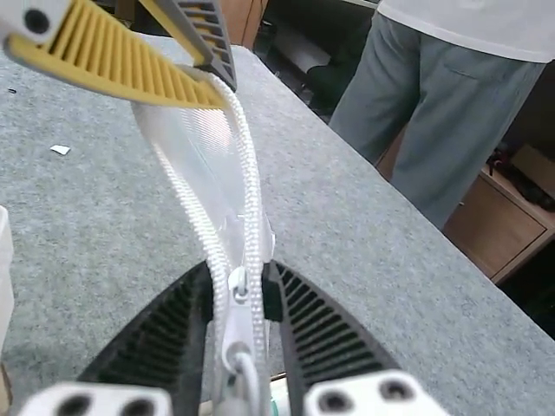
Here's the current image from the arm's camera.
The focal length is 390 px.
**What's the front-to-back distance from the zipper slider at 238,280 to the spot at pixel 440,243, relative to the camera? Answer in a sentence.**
Along the depth axis, the spot at pixel 440,243 lies beyond the zipper slider at 238,280 by 395 millimeters.

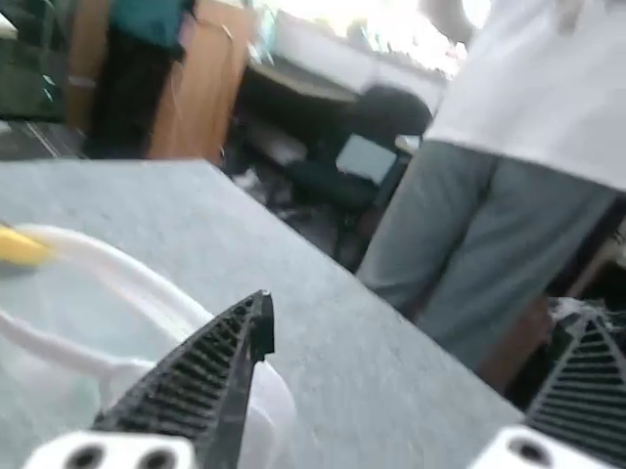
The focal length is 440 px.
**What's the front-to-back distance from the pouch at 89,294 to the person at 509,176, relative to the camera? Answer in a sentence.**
Along the depth axis, the person at 509,176 lies beyond the pouch at 89,294 by 363 millimeters.

